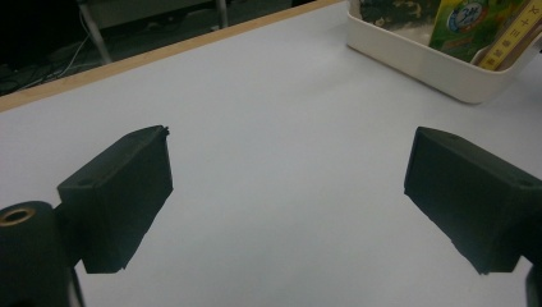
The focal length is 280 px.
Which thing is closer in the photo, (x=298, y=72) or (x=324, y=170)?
(x=324, y=170)

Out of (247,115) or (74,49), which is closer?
(247,115)

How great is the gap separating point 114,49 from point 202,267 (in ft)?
6.536

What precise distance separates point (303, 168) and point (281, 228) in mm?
68

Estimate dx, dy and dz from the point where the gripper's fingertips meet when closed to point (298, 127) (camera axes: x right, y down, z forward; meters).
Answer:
(0.026, -0.025, 0.203)

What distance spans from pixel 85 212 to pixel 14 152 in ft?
1.001

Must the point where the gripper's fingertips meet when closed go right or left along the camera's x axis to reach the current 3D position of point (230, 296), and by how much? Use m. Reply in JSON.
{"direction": "left", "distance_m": 0.032}

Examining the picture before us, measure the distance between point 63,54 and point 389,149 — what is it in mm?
2095

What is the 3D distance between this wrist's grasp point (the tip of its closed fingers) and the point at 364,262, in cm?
14.7

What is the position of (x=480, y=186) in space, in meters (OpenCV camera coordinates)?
(0.052, 0.008, 0.068)

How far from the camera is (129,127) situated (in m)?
0.305

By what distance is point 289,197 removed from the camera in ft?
0.808

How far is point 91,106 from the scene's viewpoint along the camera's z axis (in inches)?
12.94

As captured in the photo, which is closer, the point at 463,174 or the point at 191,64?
the point at 463,174

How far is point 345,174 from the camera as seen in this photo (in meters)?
0.265

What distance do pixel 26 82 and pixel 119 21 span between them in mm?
619

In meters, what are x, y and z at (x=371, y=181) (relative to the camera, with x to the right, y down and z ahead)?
(0.095, 0.026, 0.261)

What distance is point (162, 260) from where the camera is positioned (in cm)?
20.6

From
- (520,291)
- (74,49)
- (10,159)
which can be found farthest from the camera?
(74,49)

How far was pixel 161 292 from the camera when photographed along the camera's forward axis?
0.623 feet

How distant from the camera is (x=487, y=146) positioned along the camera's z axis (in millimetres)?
294

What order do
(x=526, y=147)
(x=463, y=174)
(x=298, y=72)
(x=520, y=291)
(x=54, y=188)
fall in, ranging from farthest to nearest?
1. (x=298, y=72)
2. (x=526, y=147)
3. (x=54, y=188)
4. (x=520, y=291)
5. (x=463, y=174)

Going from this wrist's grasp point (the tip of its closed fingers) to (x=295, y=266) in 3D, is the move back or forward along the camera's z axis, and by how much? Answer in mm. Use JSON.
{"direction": "forward", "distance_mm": 96}

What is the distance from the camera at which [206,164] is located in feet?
0.889

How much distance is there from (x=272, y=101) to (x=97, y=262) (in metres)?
0.293

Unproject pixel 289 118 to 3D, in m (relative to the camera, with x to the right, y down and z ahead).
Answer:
(0.022, -0.041, 0.321)

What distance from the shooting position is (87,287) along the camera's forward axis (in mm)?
191
